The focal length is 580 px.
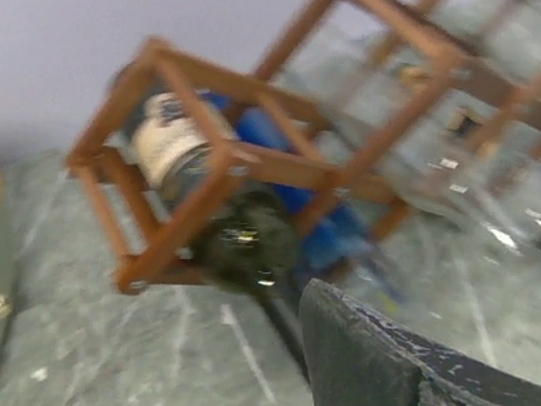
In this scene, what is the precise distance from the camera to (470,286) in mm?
551

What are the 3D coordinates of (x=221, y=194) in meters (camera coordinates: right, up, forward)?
(-0.031, 0.005, 0.347)

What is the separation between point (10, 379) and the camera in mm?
483

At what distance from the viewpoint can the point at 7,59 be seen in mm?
554

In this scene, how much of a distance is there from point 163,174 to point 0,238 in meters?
0.195

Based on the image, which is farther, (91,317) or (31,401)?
(91,317)

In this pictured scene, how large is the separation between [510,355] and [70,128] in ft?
1.630

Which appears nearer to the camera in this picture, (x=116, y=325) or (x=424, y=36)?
(x=424, y=36)

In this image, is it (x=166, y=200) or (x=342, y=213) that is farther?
(x=342, y=213)

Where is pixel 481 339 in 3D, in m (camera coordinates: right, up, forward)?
(0.171, -0.115, 0.520)

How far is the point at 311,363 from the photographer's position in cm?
14.1

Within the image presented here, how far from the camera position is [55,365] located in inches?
19.40

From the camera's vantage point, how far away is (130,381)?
0.488 m

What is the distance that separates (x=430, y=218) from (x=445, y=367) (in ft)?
1.692

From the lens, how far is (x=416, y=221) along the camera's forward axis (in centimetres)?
59.3

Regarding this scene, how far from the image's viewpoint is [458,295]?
0.545 meters

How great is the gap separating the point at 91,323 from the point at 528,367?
0.370 meters

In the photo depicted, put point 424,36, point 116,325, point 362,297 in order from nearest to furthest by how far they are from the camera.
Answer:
point 424,36
point 362,297
point 116,325

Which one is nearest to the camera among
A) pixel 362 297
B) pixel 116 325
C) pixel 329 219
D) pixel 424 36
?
pixel 424 36

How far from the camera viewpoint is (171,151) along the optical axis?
40.5cm

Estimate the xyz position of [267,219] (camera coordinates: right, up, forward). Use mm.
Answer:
(-3, -11, 385)

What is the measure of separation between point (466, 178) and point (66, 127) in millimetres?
436

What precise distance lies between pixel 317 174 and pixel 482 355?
229 mm
